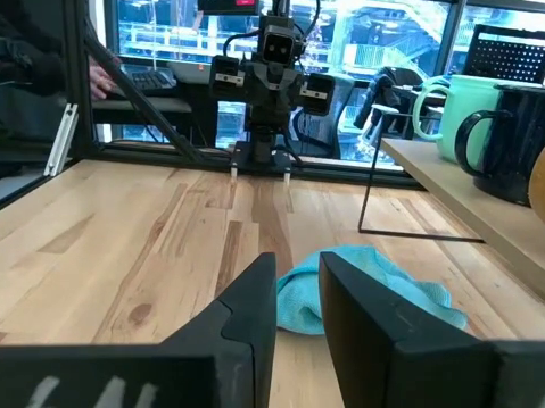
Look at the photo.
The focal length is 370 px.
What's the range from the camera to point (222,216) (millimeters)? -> 572
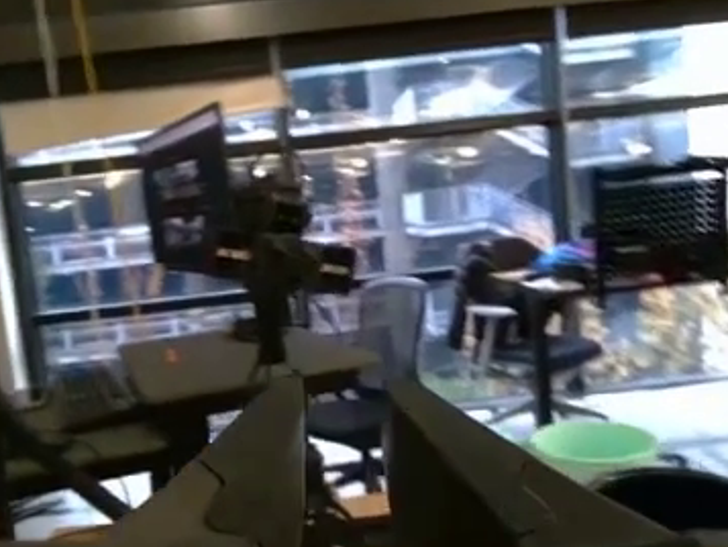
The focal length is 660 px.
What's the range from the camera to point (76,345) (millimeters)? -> 3872
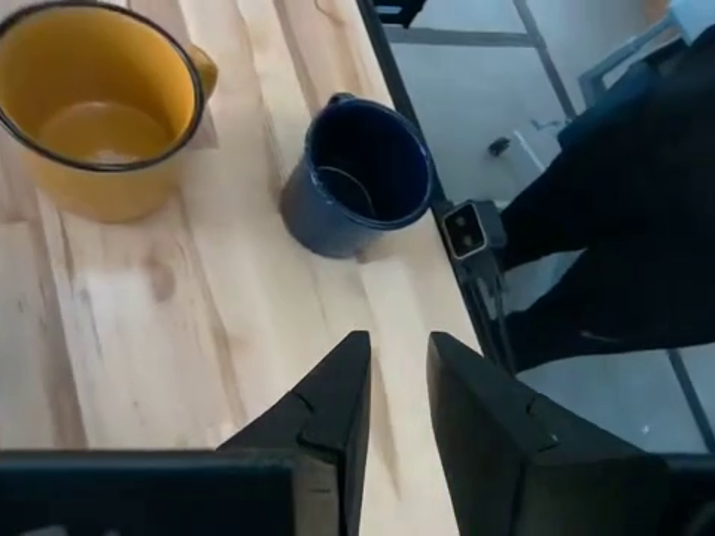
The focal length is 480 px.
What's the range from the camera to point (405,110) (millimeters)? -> 501
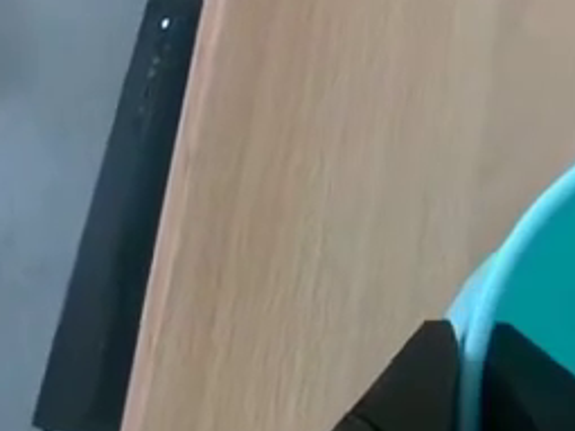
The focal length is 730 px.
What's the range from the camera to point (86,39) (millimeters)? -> 1292
